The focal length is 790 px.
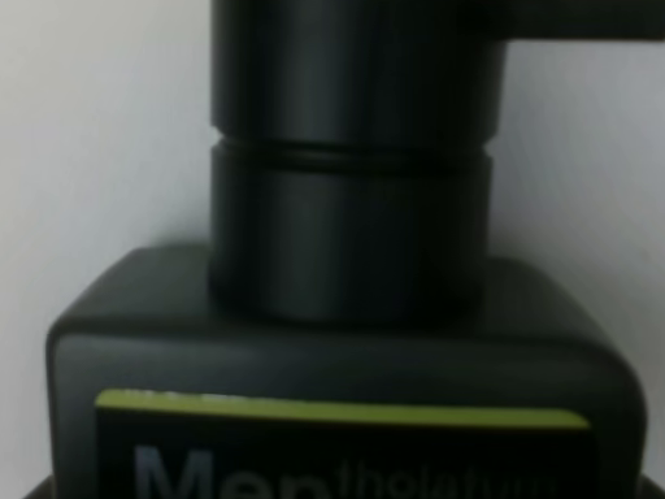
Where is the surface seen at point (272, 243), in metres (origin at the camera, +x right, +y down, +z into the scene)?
(-0.005, 0.000, 0.066)

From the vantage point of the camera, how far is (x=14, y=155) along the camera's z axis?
0.09 metres

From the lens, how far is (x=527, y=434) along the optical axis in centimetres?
6.4

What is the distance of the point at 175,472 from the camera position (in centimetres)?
6.5

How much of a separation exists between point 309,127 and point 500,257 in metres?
0.04

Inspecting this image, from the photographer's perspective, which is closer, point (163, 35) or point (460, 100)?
point (460, 100)

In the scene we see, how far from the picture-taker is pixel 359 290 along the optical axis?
65 millimetres

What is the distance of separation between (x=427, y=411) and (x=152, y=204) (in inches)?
1.85

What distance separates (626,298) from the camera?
0.327 feet

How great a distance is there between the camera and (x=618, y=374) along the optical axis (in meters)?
0.06

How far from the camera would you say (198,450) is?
0.212ft

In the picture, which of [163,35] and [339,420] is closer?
[339,420]

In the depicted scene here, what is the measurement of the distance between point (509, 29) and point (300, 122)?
20 millimetres

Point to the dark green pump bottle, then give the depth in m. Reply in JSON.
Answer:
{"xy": [350, 389], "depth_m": 0.063}

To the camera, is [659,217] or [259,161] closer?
[259,161]

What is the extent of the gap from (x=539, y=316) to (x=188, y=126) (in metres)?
0.05

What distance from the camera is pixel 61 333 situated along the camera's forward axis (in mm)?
64

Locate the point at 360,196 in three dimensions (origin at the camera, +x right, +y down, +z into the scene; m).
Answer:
(0.002, -0.004, 0.063)
